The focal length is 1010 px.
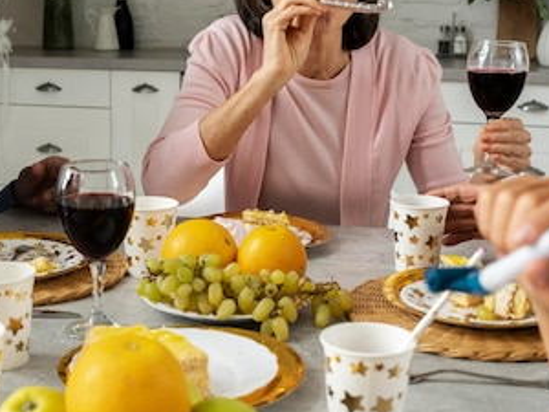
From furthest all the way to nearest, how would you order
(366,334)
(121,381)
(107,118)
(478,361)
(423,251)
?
(107,118)
(423,251)
(478,361)
(366,334)
(121,381)

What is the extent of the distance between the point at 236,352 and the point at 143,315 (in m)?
0.22

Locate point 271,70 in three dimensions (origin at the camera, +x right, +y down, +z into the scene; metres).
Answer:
(-0.01, -0.26, 1.93)

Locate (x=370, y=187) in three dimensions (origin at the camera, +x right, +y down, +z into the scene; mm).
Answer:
(200, -39, 2125)

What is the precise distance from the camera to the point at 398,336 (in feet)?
3.09

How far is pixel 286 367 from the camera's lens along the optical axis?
3.56 feet

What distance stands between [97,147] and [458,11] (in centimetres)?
157

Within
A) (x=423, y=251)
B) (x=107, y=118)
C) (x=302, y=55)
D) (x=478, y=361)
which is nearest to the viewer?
(x=478, y=361)

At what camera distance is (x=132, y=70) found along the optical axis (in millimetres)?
3834

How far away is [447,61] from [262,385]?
120 inches

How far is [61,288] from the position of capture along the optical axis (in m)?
1.38

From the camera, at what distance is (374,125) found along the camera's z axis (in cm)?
215

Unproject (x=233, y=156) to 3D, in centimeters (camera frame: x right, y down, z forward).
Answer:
(-9, -10, 211)

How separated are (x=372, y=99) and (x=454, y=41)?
2029mm

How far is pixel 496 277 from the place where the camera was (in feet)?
2.11

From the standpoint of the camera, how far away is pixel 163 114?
3831 mm

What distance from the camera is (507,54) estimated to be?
1710 mm

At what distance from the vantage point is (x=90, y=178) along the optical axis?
1196 millimetres

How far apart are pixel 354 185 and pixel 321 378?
41.7 inches

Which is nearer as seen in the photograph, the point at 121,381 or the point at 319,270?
the point at 121,381

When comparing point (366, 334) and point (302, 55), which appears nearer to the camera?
point (366, 334)

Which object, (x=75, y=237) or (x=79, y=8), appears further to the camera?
(x=79, y=8)

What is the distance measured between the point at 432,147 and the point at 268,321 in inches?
42.1
